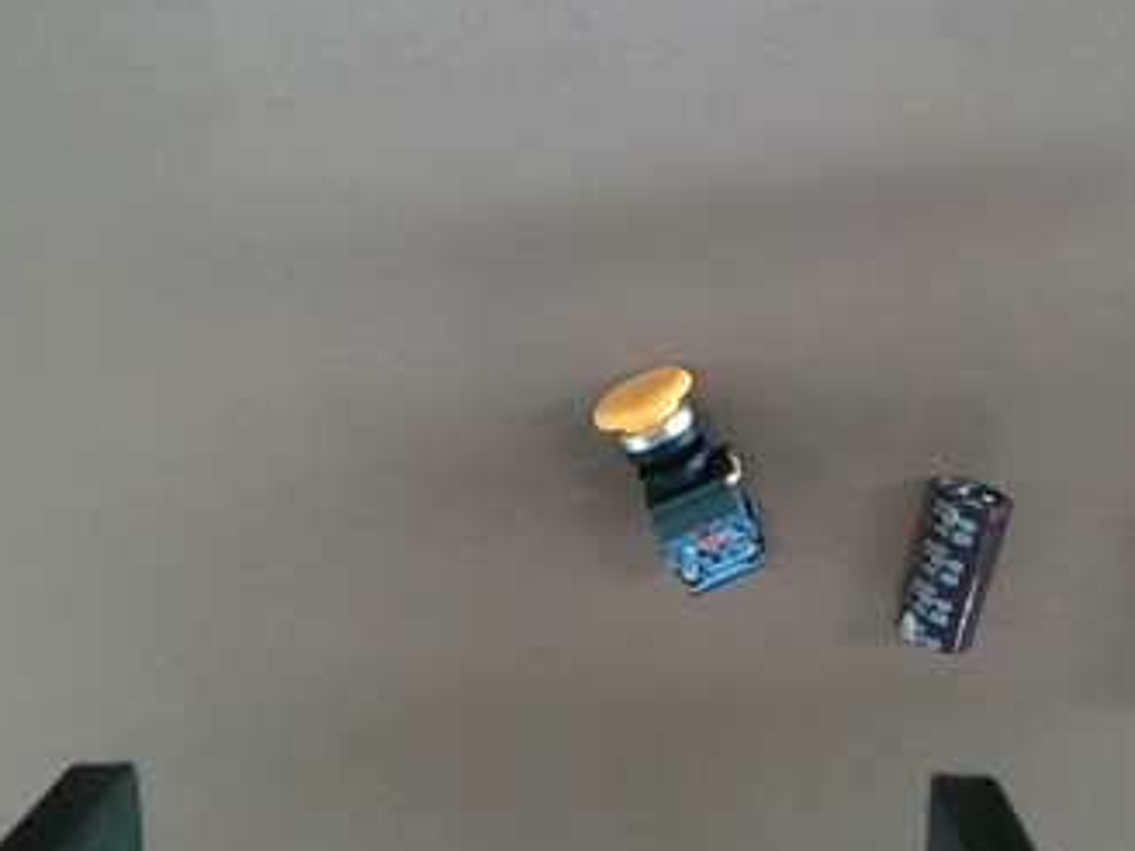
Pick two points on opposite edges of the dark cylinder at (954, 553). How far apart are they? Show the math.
Actual span ~ 6.5 cm
Edges: (929, 649), (974, 482)
Apparent span = sqrt((974 - 929)**2 + (649 - 482)**2) = 173 px
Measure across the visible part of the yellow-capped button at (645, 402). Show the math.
Actual span ~ 3.7 cm
Edges: (596, 427), (689, 380)
Apparent span = sqrt((689 - 596)**2 + (427 - 380)**2) = 104 px
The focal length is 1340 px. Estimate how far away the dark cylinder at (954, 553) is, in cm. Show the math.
Distance = focal length * actual span / apparent span = 1340 * 6.5 / 173 = 50.3 cm
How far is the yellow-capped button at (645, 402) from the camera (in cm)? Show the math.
Distance = focal length * actual span / apparent span = 1340 * 3.7 / 104 = 47.7 cm
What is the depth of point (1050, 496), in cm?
51.8
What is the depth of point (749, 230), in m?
0.49
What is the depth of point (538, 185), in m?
0.49
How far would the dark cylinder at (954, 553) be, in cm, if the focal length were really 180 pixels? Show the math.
Distance = focal length * actual span / apparent span = 180 * 6.5 / 173 = 6.8 cm
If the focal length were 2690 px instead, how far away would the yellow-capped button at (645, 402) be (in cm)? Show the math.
Distance = focal length * actual span / apparent span = 2690 * 3.7 / 104 = 95.7 cm
